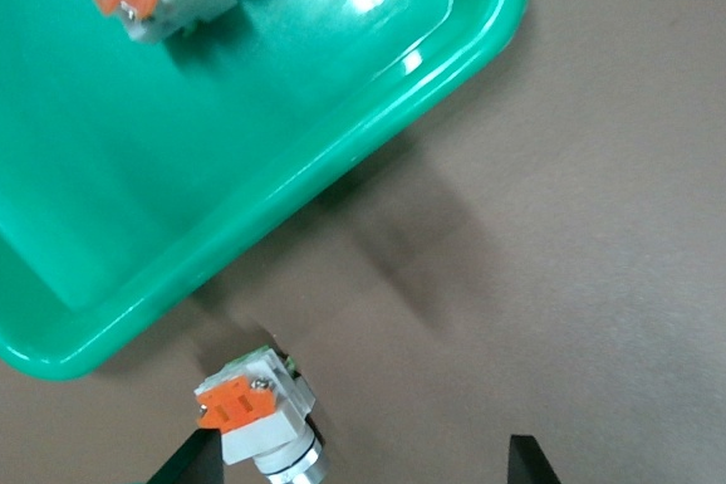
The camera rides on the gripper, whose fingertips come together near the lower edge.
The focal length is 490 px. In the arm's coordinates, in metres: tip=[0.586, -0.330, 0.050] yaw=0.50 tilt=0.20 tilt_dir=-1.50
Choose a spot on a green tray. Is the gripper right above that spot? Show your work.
Green tray: pixel (146, 160)
Spot straight below the gripper: (384, 384)
Gap right in the image: about -0.094 m
Gap up in the image: about 0.099 m
Image right, in the arm's axes = (cos(yaw), sin(yaw)) = (cos(0.50), sin(0.50)) = (0.878, 0.479)
Image up, in the arm's axes = (-sin(yaw), cos(yaw)) = (-0.479, 0.878)
Move = gap right * image right + gap up * image up = -0.094 * (0.878, 0.479) + 0.099 * (-0.479, 0.878) = (-0.130, 0.042) m
New position = tip + move = (0.586, -0.330) + (-0.130, 0.042) = (0.456, -0.288) m
Distance to move = sqrt((-0.130)^2 + 0.042^2) = 0.137 m
Lined up (within 0.02 m)? 0.137 >= 0.02, so no
